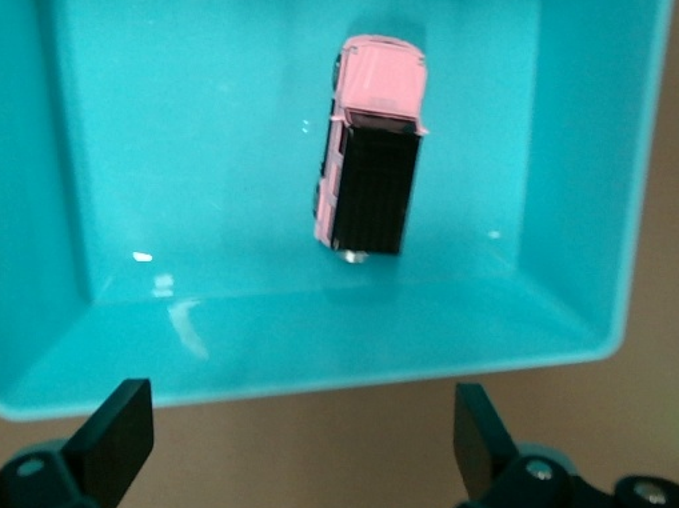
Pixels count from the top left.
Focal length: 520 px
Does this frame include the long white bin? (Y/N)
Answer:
N.
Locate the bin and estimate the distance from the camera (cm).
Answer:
(314, 366), 27 centimetres
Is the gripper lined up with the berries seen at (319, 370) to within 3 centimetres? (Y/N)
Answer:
Not in this picture.
